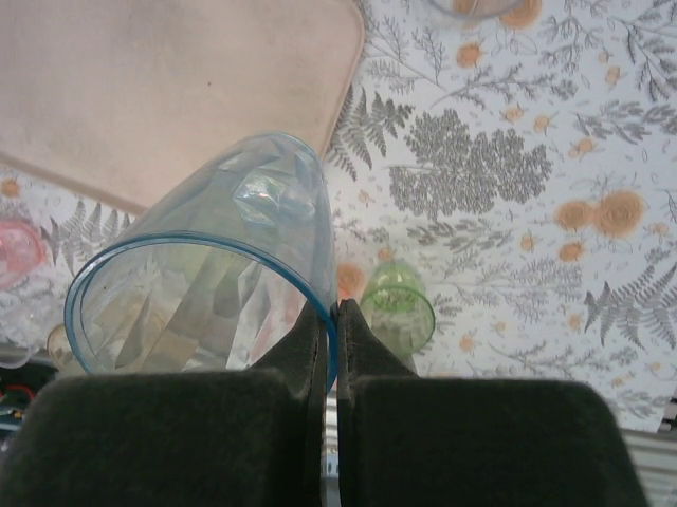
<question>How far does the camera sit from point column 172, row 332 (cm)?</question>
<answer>16.2 cm</answer>
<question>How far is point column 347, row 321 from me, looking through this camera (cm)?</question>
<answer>11.4 cm</answer>
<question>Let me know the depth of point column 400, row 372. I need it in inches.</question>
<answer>3.2 in</answer>
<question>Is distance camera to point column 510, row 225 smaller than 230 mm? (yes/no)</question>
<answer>No</answer>
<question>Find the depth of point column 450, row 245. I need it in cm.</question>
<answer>43.5 cm</answer>
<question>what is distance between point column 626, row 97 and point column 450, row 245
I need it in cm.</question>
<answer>20.6 cm</answer>
